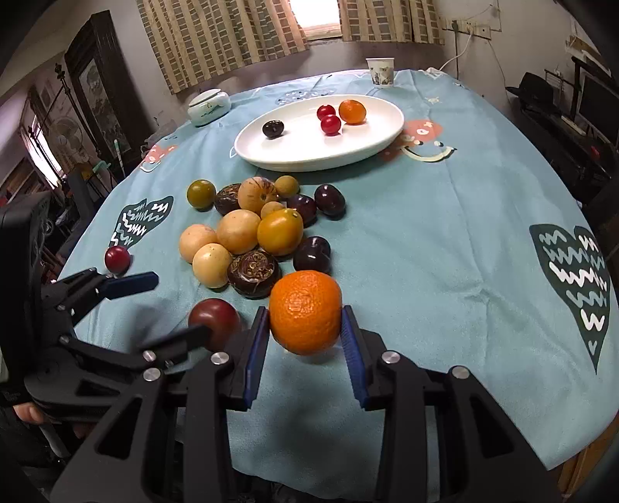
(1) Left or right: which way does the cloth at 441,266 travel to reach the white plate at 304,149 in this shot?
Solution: left
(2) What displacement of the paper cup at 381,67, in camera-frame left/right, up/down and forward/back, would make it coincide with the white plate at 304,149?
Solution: left: 18 centimetres, down: 30 centimetres and back: 11 centimetres
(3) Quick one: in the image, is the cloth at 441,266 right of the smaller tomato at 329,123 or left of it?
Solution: right
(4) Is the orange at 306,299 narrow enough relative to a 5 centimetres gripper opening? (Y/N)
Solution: Y
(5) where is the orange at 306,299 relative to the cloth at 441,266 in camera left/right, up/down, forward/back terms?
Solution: left: 10 centimetres, down: 1 centimetre and back: 4 centimetres
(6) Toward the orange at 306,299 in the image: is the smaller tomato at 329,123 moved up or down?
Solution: down
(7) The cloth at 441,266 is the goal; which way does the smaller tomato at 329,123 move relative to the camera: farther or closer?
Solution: closer
